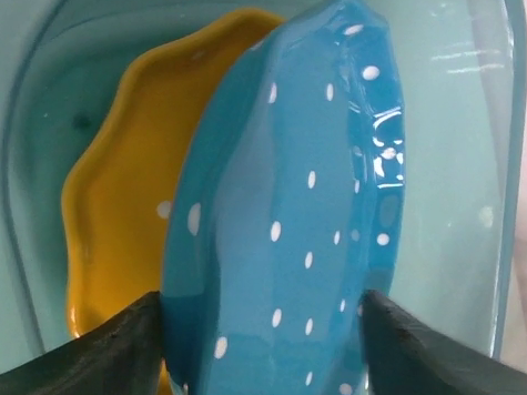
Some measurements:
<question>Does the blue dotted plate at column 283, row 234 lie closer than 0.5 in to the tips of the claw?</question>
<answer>No.</answer>
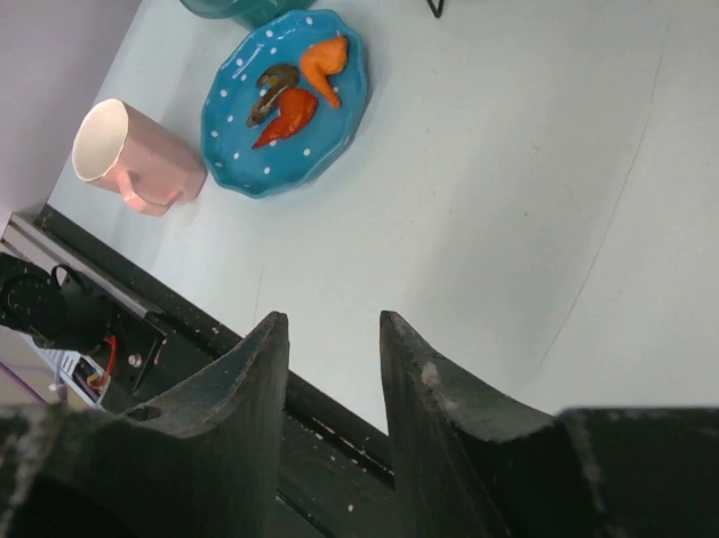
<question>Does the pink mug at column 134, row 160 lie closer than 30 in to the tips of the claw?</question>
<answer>Yes.</answer>
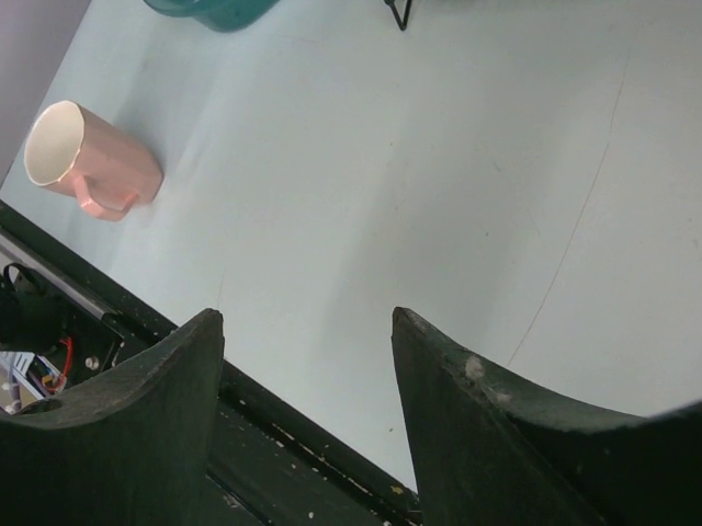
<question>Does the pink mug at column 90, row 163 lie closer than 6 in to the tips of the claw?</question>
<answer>No.</answer>
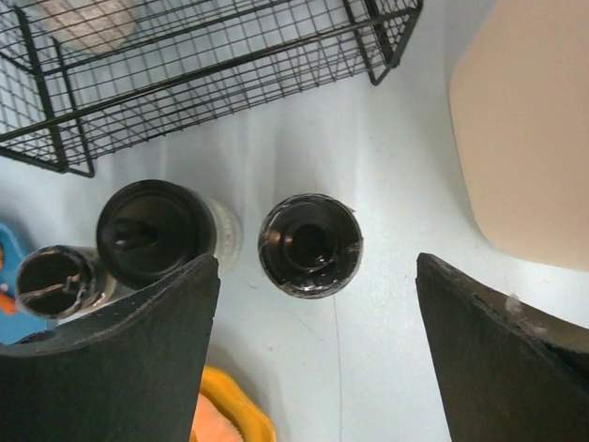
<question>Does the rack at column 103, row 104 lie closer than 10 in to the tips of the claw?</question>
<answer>Yes.</answer>
